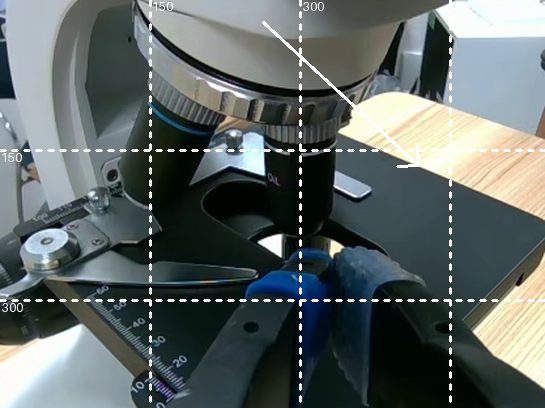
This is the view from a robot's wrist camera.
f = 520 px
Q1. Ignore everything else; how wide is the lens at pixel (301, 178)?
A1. Approx. 2.0 cm.

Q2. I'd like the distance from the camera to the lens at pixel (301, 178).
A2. Approx. 15.3 cm.

